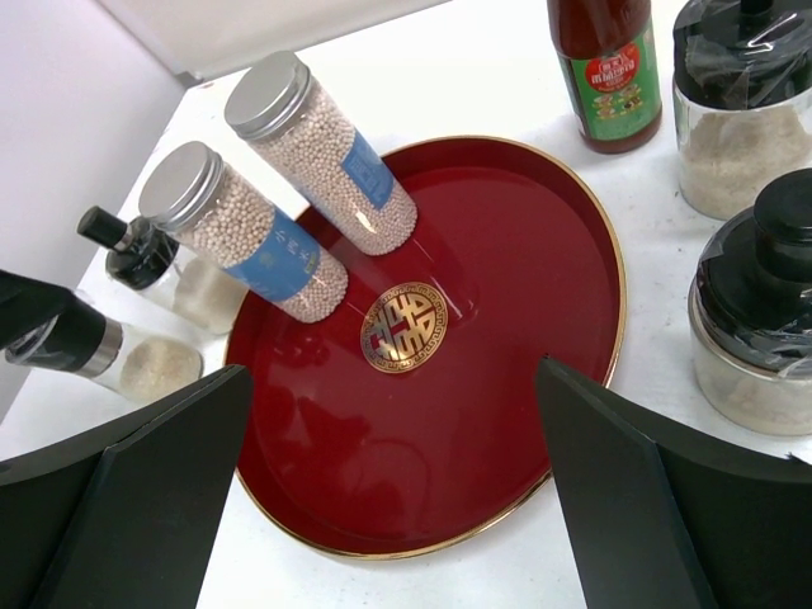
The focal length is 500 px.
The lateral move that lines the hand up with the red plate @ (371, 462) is 18mm to the left.
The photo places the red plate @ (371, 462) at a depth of 316mm.
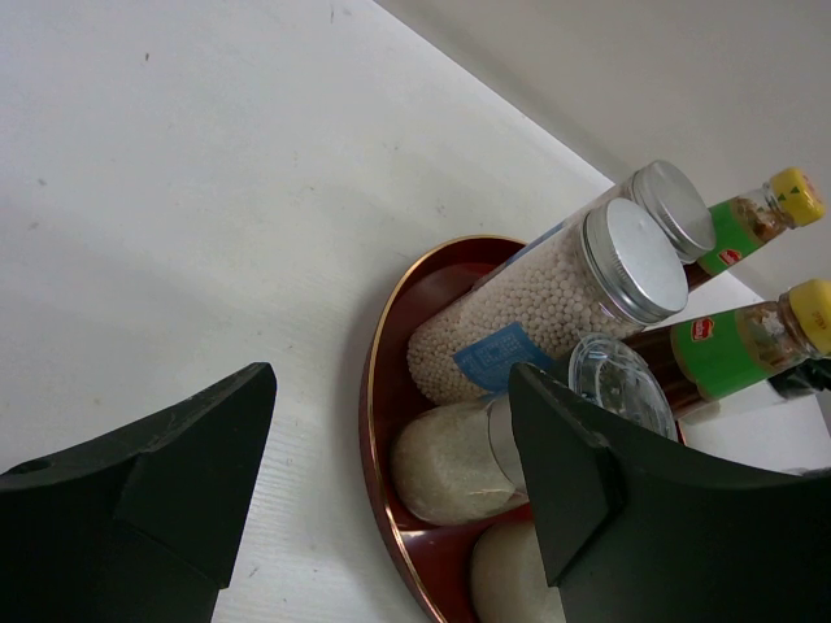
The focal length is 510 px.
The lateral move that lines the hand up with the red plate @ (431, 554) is 18mm to the right.
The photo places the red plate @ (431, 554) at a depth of 267mm.
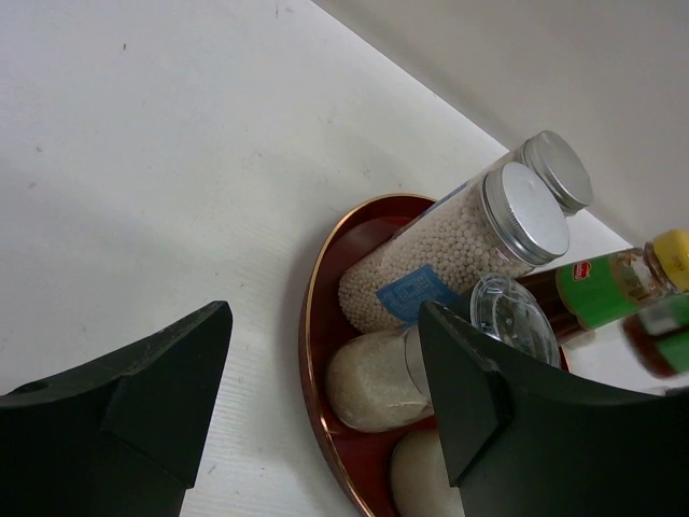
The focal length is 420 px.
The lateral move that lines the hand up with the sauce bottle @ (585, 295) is 144mm to the right.
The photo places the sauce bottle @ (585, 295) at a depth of 234mm.
